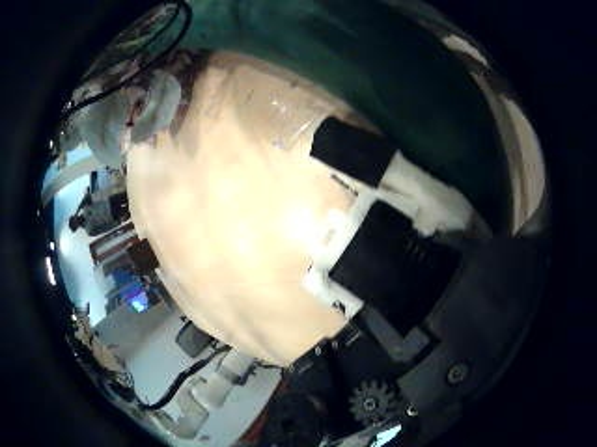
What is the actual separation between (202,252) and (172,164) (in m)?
0.104

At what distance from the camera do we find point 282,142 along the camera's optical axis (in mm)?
66

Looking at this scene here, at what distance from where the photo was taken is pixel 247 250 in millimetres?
105

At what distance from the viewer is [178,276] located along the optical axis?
251 millimetres

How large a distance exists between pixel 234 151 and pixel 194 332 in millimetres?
2562

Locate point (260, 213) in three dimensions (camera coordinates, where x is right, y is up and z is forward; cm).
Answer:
(-2.1, 0.4, 8.7)

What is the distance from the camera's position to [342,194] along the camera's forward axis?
6.4 centimetres

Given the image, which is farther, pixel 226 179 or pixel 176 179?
pixel 176 179

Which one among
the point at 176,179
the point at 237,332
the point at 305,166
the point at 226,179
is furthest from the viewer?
the point at 237,332

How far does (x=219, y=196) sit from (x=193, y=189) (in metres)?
0.039

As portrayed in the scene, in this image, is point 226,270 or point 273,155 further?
point 226,270

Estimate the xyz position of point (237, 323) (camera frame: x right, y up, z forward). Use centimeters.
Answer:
(-9.2, -16.9, 18.8)

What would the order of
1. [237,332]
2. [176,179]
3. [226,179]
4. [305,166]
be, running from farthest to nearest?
[237,332], [176,179], [226,179], [305,166]

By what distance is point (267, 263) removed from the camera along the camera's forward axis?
0.101 metres

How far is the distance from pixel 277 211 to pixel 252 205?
18mm

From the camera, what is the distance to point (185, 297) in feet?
1.019

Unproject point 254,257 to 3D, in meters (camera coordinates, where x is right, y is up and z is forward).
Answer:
(-0.031, -0.029, 0.105)

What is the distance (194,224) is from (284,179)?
0.115 m

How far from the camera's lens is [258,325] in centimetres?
15.6

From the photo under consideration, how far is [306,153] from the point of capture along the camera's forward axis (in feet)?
0.210

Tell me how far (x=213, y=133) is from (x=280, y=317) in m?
0.172

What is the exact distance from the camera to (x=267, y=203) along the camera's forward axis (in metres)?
0.083
